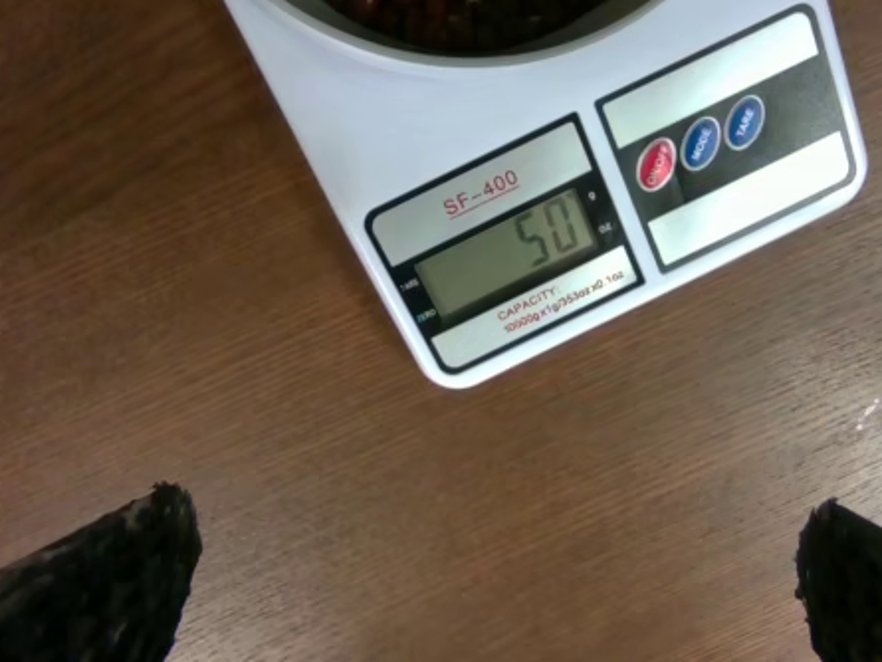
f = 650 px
Given the gripper's current pointing direction, how far ahead of the fingertips is the grey display @ [530, 252]? Report lengths in centimetres. Just the number. -> 10.7
Could you tell me the side and height adjustment to line the gripper up with the grey display @ [530, 252]? Report lengths in centimetres. Just the number. Positive means left and down. -> [-0.6, -0.3]
If we only count the gripper's forward direction, how far is the scale @ [728, 195] from the fingertips? Report lengths in centimetres. Just the number. -> 11.8
